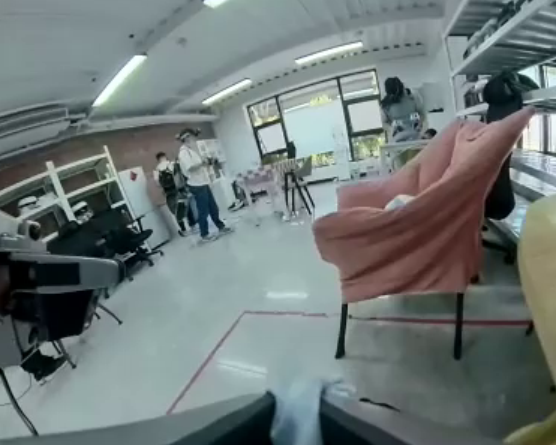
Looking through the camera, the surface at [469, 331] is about 0.72 m away.
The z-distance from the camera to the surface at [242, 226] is 3.73 m.
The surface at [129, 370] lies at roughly 1.04 m from the camera.
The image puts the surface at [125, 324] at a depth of 1.61 m.
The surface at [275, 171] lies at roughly 3.02 m from the camera.
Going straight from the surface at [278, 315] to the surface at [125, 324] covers 1.42 m.
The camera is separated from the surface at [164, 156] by 4.04 m.
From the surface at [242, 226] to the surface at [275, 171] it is 1.16 m.
